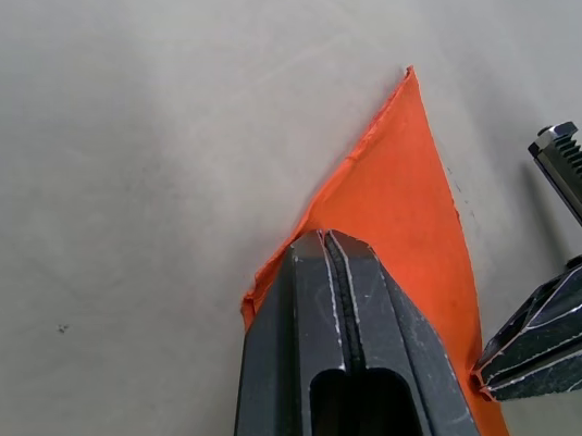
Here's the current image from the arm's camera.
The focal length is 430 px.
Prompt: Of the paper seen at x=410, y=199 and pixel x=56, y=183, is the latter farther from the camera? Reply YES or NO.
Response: NO

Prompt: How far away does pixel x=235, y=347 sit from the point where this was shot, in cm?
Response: 9.0 centimeters

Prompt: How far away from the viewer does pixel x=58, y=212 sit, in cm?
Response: 8.2 centimeters

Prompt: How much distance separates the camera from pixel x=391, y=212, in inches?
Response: 4.6 inches

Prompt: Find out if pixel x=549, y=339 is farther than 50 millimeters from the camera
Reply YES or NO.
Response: YES

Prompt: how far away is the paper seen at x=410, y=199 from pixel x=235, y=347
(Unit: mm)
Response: 65 millimeters

